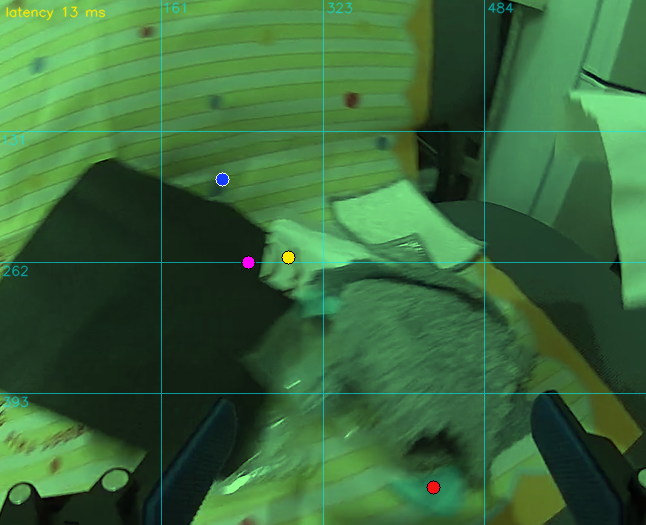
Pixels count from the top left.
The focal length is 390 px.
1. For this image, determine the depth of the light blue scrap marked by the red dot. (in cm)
18.0
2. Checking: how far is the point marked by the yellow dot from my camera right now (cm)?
28.8
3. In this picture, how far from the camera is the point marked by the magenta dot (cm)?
24.7
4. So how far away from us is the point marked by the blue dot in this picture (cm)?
33.8
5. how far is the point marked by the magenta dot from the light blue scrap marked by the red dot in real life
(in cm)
17.6
